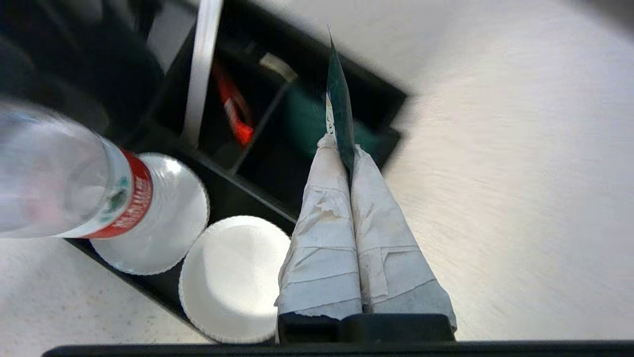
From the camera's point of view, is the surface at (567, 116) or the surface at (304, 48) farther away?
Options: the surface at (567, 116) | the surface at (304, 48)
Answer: the surface at (567, 116)
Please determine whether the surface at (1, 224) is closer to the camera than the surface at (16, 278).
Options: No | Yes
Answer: Yes
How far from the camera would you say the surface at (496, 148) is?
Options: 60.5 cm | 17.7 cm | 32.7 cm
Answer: 32.7 cm
